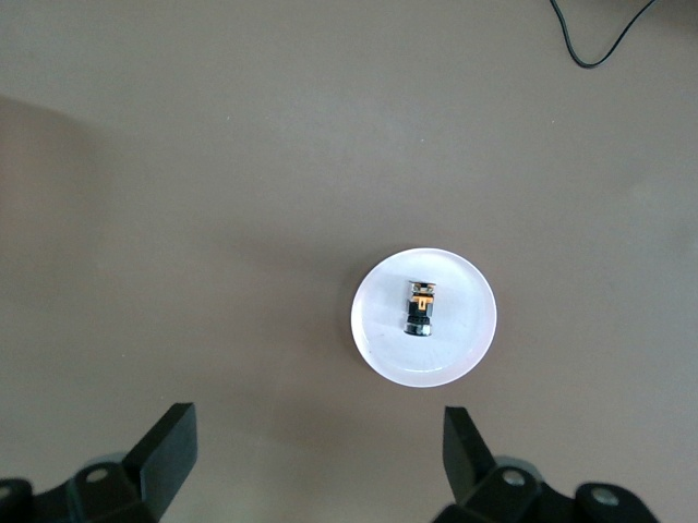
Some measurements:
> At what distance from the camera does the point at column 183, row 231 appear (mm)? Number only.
544
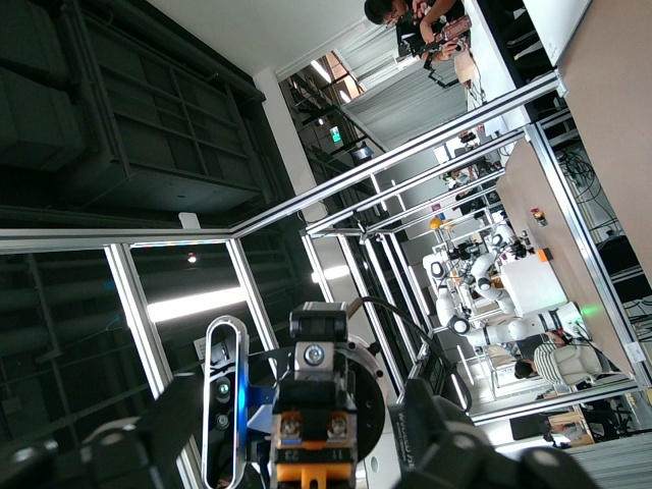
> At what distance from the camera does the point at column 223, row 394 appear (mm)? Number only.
283
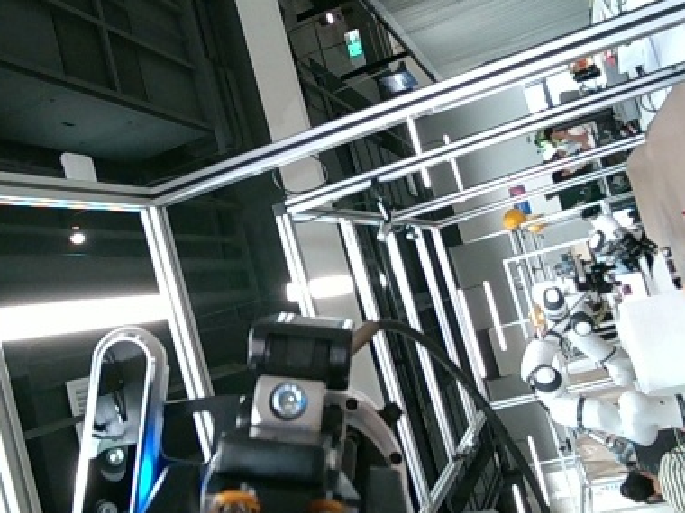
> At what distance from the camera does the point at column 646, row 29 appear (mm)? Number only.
1149
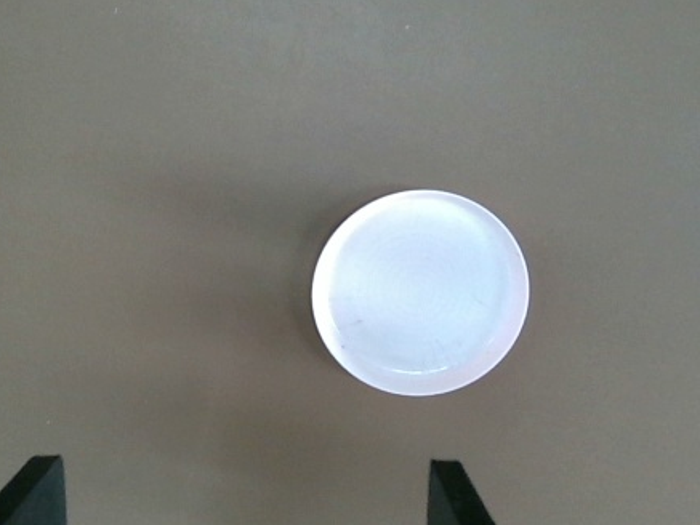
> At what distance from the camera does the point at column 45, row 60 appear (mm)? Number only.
499
